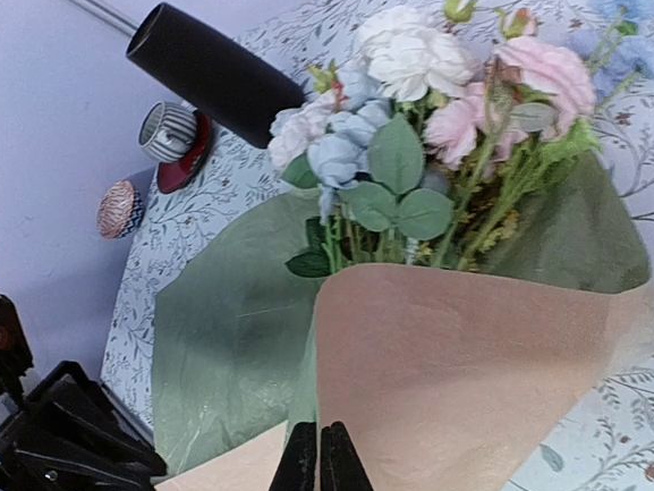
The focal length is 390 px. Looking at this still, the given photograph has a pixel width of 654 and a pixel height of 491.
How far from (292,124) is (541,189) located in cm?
20.7

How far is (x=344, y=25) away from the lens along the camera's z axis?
46.9cm

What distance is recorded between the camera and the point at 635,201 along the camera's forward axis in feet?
0.69

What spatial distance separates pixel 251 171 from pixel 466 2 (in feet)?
1.08

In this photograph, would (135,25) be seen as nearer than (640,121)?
No

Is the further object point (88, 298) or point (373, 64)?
point (88, 298)

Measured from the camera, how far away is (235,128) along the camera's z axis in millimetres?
435

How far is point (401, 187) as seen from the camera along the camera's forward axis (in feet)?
0.81

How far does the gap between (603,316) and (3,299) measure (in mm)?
331

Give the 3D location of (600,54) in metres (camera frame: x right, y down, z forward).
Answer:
(0.234, -0.160, 0.243)

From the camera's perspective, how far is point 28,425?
0.15 meters

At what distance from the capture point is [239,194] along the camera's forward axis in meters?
0.49

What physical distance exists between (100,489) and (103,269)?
2.035ft

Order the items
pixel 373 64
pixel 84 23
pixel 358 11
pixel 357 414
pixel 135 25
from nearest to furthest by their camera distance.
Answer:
pixel 357 414
pixel 373 64
pixel 358 11
pixel 84 23
pixel 135 25

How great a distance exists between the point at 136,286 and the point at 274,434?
0.44 m

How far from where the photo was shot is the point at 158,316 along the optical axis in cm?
48.9

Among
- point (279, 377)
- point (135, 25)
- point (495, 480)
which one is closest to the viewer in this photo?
point (495, 480)

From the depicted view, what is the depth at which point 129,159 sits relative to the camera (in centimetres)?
71.3

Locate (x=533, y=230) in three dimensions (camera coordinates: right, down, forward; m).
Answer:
(0.151, -0.010, 0.255)

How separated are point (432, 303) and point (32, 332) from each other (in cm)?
73.6

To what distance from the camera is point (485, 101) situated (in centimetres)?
22.7

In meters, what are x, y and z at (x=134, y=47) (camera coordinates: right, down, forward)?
(-0.196, -0.202, 0.324)

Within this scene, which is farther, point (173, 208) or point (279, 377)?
point (173, 208)
